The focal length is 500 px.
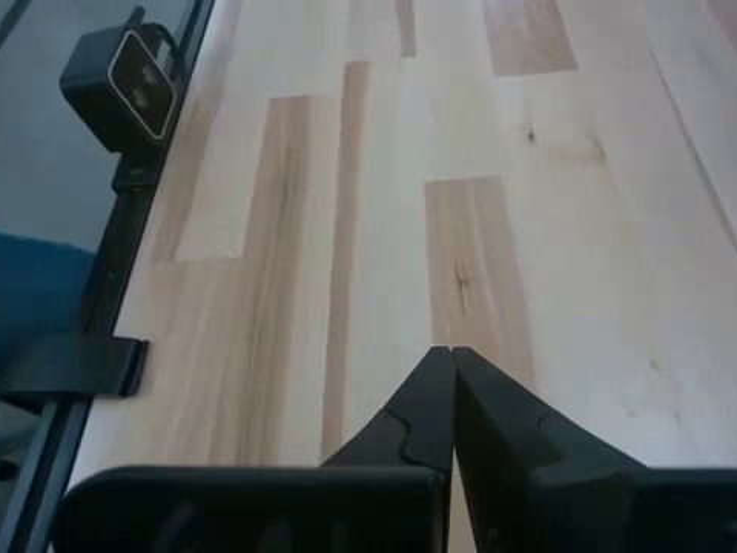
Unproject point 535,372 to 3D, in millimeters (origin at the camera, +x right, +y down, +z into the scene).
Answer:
(64, 37, 187)

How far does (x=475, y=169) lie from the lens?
245 millimetres

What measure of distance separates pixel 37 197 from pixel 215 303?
5.533 ft

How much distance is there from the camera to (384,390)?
0.19 m

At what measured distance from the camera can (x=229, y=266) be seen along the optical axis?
237 mm

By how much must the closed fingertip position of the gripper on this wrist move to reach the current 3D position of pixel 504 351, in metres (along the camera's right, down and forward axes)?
(0.036, 0.010, 0.086)

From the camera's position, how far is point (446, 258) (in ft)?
0.72

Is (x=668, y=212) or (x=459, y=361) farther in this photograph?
(x=668, y=212)

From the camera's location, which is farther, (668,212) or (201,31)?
(201,31)

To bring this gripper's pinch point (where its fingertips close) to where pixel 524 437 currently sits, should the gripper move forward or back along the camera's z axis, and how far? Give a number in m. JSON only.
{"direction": "back", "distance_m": 0.044}

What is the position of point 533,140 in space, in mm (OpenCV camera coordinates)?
(85, -70, 250)

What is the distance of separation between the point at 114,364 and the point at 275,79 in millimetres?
190

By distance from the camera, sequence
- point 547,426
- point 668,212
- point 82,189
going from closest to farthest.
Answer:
point 547,426 < point 668,212 < point 82,189

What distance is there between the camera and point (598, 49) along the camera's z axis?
27.8cm

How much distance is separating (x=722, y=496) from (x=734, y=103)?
28.5 cm

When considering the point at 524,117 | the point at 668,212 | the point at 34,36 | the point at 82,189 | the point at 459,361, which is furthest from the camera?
the point at 34,36

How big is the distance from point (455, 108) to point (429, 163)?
4.3cm

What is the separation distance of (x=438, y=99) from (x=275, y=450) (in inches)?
7.88

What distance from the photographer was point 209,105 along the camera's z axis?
30.2cm

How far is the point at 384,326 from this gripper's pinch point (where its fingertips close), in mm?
101

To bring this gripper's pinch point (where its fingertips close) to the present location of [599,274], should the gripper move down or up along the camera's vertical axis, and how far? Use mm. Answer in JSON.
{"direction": "up", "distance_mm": 20}

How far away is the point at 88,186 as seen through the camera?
1581mm

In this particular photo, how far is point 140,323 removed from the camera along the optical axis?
0.23m

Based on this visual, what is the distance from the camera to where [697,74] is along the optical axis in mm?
257

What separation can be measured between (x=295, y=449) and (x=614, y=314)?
5.36 inches

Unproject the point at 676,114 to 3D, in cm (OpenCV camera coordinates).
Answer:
(15.8, -8.3, 24.4)
